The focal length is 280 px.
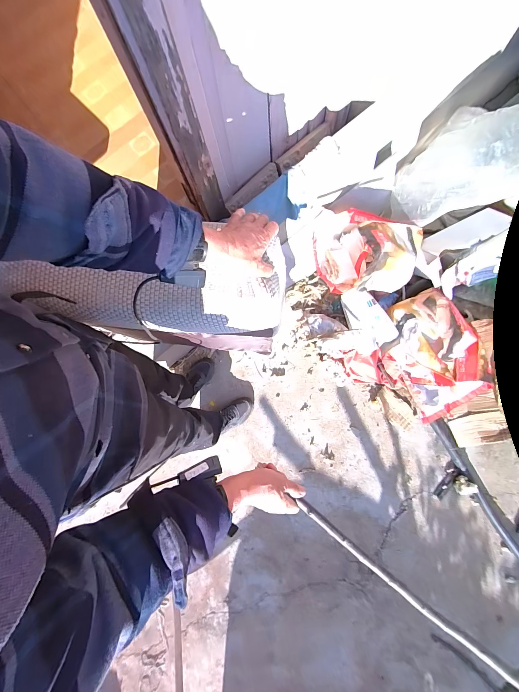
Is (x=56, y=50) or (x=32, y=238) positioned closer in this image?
(x=32, y=238)

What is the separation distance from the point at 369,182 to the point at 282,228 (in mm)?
432

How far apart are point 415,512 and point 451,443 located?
32.8 cm

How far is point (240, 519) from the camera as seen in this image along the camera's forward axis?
46.92 inches

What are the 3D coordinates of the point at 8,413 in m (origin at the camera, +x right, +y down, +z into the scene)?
(-0.193, 0.051, 0.212)

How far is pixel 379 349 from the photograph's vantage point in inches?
46.77

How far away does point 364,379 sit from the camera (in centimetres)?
122.6

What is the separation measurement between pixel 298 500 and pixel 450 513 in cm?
105.6

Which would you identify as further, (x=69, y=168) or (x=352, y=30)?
(x=352, y=30)

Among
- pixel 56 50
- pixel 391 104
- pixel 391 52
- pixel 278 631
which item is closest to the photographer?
pixel 391 52

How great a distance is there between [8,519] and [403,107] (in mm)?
1536

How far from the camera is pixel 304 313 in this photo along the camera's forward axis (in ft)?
4.174

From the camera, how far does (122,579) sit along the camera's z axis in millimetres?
300

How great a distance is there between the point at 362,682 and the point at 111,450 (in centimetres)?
143.1

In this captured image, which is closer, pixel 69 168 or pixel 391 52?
pixel 69 168

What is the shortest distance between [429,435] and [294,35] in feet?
4.661

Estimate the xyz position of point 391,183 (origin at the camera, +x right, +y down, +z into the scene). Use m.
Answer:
(0.555, -0.684, 1.163)

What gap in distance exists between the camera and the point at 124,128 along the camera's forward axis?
129.2 centimetres

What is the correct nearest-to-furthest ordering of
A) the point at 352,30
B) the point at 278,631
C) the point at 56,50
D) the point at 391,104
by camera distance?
the point at 352,30 → the point at 391,104 → the point at 278,631 → the point at 56,50

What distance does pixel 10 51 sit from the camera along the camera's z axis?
157.9 centimetres

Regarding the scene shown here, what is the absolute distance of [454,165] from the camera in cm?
101.9

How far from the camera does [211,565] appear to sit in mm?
1184

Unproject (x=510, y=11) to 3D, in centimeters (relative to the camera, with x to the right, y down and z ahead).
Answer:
(93.0, -123.8, 102.5)
